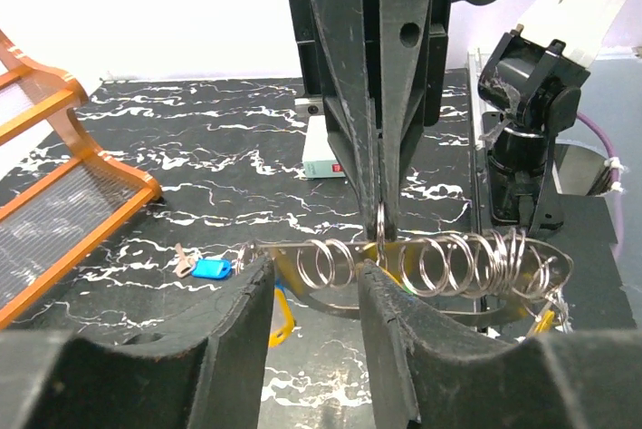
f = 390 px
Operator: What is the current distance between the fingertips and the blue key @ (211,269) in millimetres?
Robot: approximately 300 millimetres
